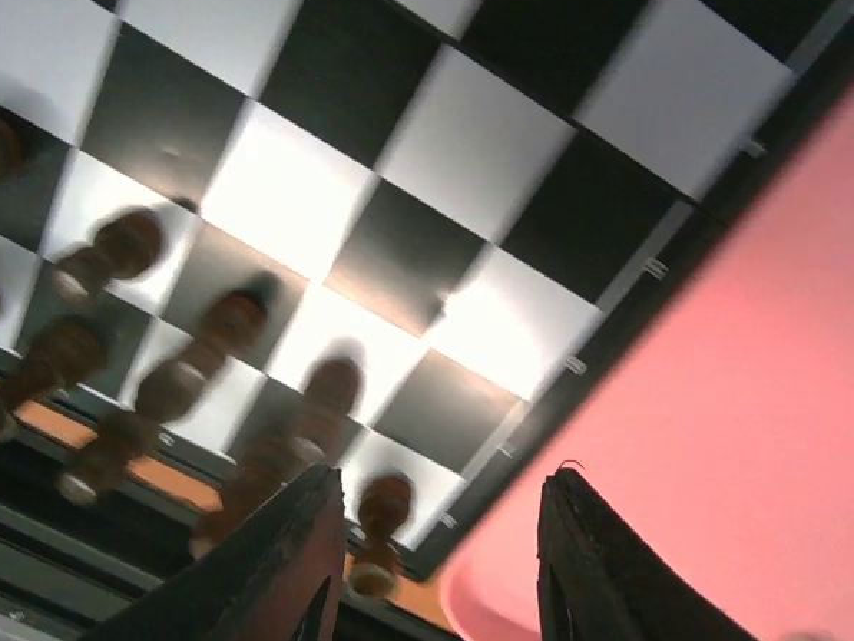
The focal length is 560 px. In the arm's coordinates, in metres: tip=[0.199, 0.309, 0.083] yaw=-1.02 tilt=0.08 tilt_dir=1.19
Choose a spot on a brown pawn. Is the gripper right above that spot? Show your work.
Brown pawn: at (128, 245)
Spot straight below the gripper: (459, 350)
Gap right in the image ≈ -0.076 m
Gap up in the image ≈ 0.030 m
Image right, in the arm's axes = (cos(yaw), sin(yaw)) = (cos(-1.02), sin(-1.02)) = (0.523, -0.852)
Image up, in the arm's axes = (-sin(yaw), cos(yaw)) = (0.852, 0.523)
Move = gap right × image right + gap up × image up = -0.076 × (0.523, -0.852) + 0.030 × (0.852, 0.523) = (-0.014, 0.080) m
New position = tip + move = (0.199, 0.309) + (-0.014, 0.080) = (0.185, 0.389) m
Length of the move = √((-0.014)² + 0.080²) = 0.081 m
Lined up (within 0.02 m)? 0.081 ≥ 0.02, so no
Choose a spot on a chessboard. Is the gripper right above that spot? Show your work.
Chessboard: at (464, 159)
Spot straight below the gripper: (459, 350)
Gap right in the image ≈ 0.001 m
Gap up in the image ≈ 0.049 m
Image right, in the arm's axes = (cos(yaw), sin(yaw)) = (cos(-1.02), sin(-1.02)) = (0.523, -0.852)
Image up, in the arm's axes = (-sin(yaw), cos(yaw)) = (0.852, 0.523)
Move = gap right × image right + gap up × image up = 0.001 × (0.523, -0.852) + 0.049 × (0.852, 0.523) = (0.042, 0.025) m
New position = tip + move = (0.199, 0.309) + (0.042, 0.025) = (0.241, 0.334) m
Length of the move = √(0.042² + 0.025²) = 0.049 m
Lined up (within 0.02 m)? 0.049 ≥ 0.02, so no
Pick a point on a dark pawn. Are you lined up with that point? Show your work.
Dark pawn: at (386, 504)
Spot straight below the gripper: (459, 350)
Gap right in the image ≈ -0.020 m
Gap up in the image ≈ -0.045 m
Image right, in the arm's axes = (cos(yaw), sin(yaw)) = (cos(-1.02), sin(-1.02)) = (0.523, -0.852)
Image up, in the arm's axes = (-sin(yaw), cos(yaw)) = (0.852, 0.523)
Move = gap right × image right + gap up × image up = -0.020 × (0.523, -0.852) + (-0.045) × (0.852, 0.523) = (-0.049, -0.006) m
New position = tip + move = (0.199, 0.309) + (-0.049, -0.006) = (0.150, 0.303) m
Length of the move = √((-0.049)² + (-0.006)²) = 0.049 m
Lined up (within 0.02 m)? 0.049 ≥ 0.02, so no
